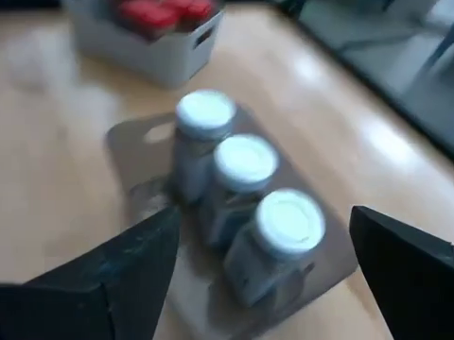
Q: How far forward, along the gripper's axis, is the white lid located at (246,161) from the tips of the jaws in inches?
A: 4.6 inches
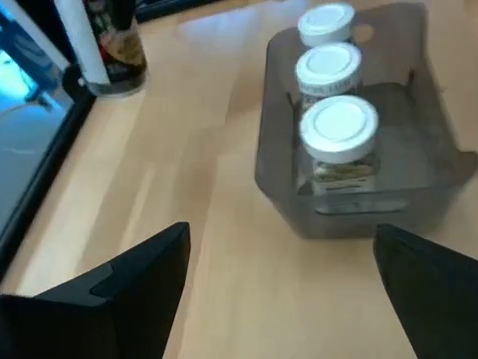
Q: How far forward, along the gripper's axis, is the round jar located at (328,65) from the tips of the jaws in inches?
A: 5.5 inches
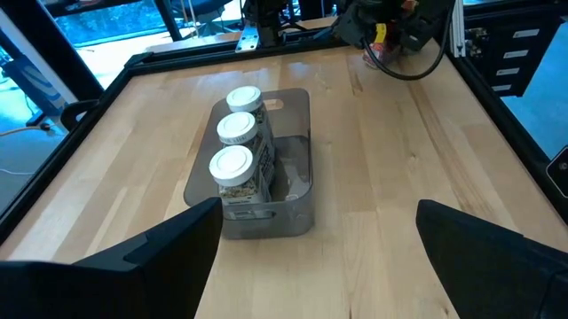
Q: How far forward, along the gripper's axis, is the lid located at (232,167) from the tips of the jaws in inches?
A: 6.4 inches
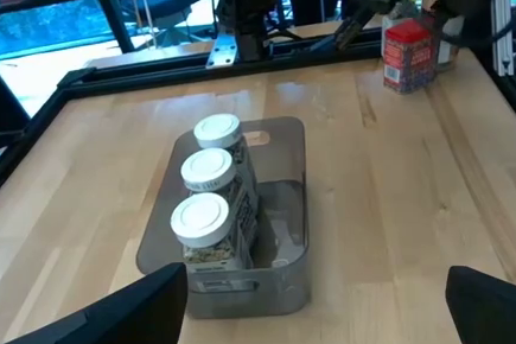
Q: How far forward, along the gripper's axis, is the lid located at (199,222) from the tips of the jaws in inches?
A: 6.5 inches
